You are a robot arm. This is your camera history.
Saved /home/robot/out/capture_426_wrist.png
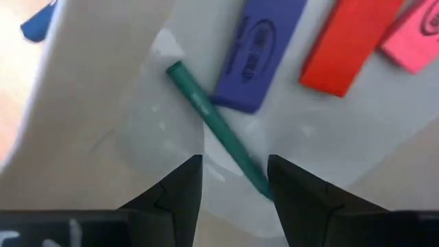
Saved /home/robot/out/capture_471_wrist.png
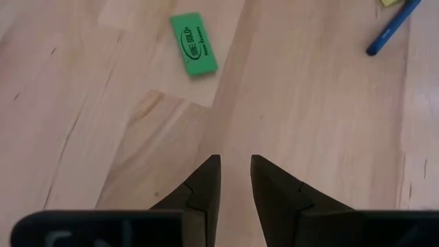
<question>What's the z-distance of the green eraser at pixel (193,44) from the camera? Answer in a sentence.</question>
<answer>The green eraser at pixel (193,44) appears at a camera distance of 5.9 in.</answer>
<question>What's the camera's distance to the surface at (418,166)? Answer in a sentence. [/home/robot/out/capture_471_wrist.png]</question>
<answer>Looking through the camera, the surface at (418,166) is about 6.2 in away.</answer>
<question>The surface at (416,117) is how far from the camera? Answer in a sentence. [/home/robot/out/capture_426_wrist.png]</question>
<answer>The distance from the camera to the surface at (416,117) is 4.1 in.</answer>
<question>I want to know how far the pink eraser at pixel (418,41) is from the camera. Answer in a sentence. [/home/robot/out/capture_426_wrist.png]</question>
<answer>The estimated depth of the pink eraser at pixel (418,41) from the camera is 3.4 in.</answer>
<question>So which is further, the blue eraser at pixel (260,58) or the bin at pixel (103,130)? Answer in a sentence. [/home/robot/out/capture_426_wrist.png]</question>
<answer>Depth comparison of the blue eraser at pixel (260,58) and the bin at pixel (103,130): the farther is the bin.</answer>
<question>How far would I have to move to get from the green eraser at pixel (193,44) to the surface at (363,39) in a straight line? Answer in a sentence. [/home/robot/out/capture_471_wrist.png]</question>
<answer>The distance separating the green eraser at pixel (193,44) and the surface at (363,39) is roughly 5.4 in.</answer>
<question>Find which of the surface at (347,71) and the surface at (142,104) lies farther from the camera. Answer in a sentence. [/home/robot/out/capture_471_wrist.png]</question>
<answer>Given the surface at (347,71) and the surface at (142,104), the farther one from the lens is the surface at (347,71).</answer>
